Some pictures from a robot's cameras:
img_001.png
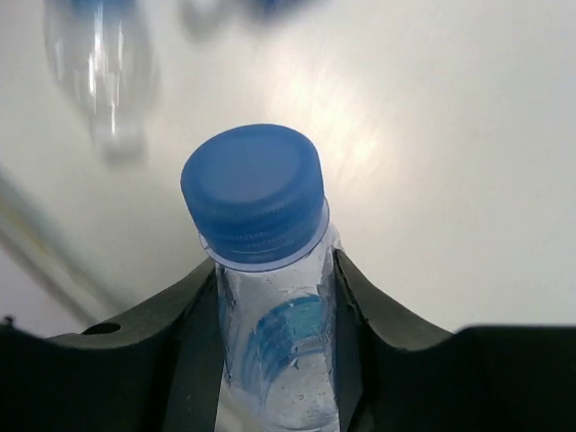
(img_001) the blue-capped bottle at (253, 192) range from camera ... 10 cm
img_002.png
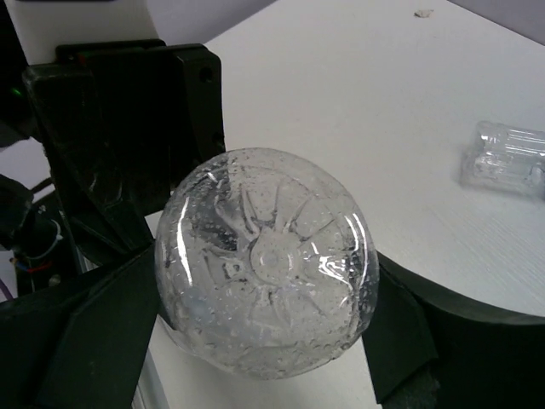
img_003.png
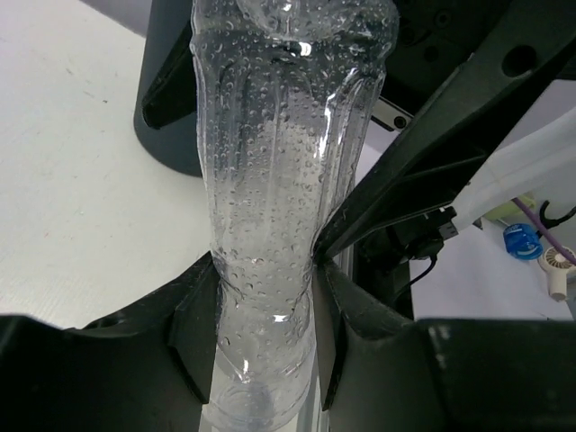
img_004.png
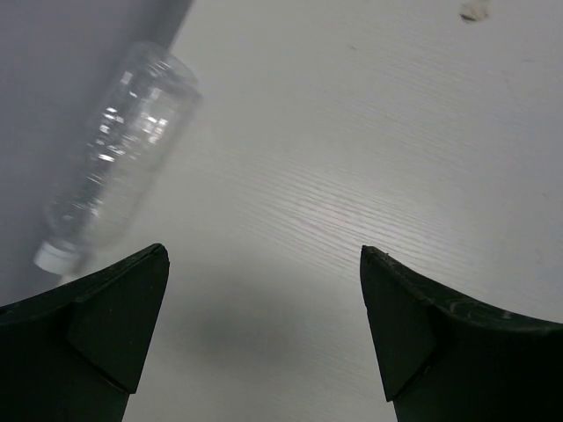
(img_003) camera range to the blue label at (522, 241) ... 78 cm
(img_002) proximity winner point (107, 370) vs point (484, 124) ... point (107, 370)
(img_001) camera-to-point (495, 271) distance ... 35 cm
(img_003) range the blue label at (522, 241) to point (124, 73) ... 86 cm
